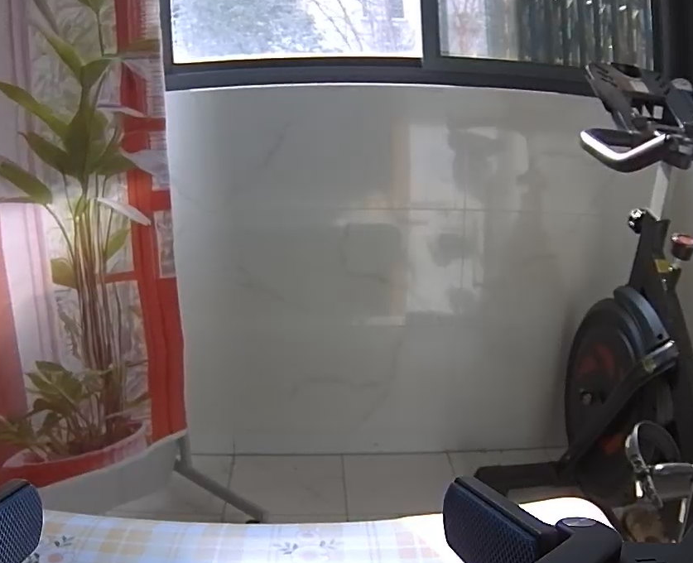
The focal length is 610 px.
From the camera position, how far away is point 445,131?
1491 millimetres

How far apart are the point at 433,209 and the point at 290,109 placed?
0.428 meters

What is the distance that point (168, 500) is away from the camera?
4.582 feet

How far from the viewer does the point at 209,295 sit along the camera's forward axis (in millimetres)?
1529

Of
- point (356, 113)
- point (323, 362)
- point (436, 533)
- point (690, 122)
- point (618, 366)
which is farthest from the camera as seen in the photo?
point (323, 362)

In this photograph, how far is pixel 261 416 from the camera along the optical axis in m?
1.634

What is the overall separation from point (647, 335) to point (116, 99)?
1.162 metres

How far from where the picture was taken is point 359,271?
1565 millimetres

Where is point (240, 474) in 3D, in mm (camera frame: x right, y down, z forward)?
(-276, 515, 1580)

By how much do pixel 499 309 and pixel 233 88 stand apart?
0.882 metres

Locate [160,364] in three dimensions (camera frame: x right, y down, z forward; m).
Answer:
(-0.409, 0.182, 1.316)

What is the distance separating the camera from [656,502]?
80.1cm

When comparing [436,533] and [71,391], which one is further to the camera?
[71,391]

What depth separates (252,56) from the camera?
1544 mm

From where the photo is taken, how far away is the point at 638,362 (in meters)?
1.169

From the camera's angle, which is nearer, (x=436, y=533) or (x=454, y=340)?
(x=436, y=533)

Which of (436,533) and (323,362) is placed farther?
(323,362)

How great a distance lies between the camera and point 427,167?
151.3 cm

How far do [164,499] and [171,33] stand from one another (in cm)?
120.0

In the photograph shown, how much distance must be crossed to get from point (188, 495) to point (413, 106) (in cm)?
109.4

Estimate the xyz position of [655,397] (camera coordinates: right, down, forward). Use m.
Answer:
(0.629, 0.215, 1.121)

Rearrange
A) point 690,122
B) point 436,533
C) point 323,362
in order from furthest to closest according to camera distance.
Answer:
point 323,362, point 690,122, point 436,533

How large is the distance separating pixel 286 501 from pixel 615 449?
32.23 inches
